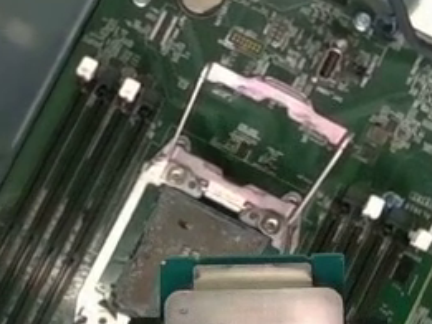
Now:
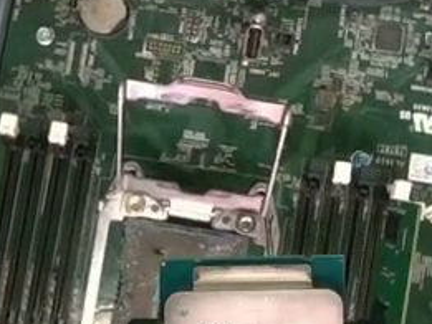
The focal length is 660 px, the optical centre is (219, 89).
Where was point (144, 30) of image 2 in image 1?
[233, 21]
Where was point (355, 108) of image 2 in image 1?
[401, 152]
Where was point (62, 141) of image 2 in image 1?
[130, 98]
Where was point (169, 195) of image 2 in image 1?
[210, 177]
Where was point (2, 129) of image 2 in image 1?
[80, 70]
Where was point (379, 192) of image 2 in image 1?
[400, 235]
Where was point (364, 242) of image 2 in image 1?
[372, 276]
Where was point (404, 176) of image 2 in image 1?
[427, 227]
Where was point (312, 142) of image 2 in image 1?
[353, 171]
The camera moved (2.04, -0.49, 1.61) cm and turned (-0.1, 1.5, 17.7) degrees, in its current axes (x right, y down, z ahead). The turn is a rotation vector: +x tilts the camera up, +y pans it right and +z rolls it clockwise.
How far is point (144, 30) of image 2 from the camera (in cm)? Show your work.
Match in image 1: (233, 21)
Lens distortion: small
Without the rotation = (233, 21) rotated by (0.1, -1.5, -17.7) degrees = (194, 21)
Parallax in x = 194 - 144 = 50 px
Pixels from centre = 194 - 219 = -25 px
Depth = (focal length · move right - pixels from centre · move ahead) / parallax = (660 · 2.04 - (-25) · 1.61) / 50 = (1346.4 - (-40.25)) / 50 = 1386.65 / 50 = 27.7 cm
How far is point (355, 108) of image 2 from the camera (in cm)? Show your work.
Match in image 1: (401, 152)
Lens distortion: small
Without the rotation = (401, 152) rotated by (0.1, -1.5, -17.7) degrees = (393, 95)
Parallax in x = 393 - 355 = 38 px
Pixels from centre = 393 - 219 = 174 px
Depth = (focal length · move right - pixels from centre · move ahead) / parallax = (660 · 2.04 - 174 · 1.61) / 38 = (1346.4 - 280.14) / 38 = 1066.26 / 38 = 28.1 cm
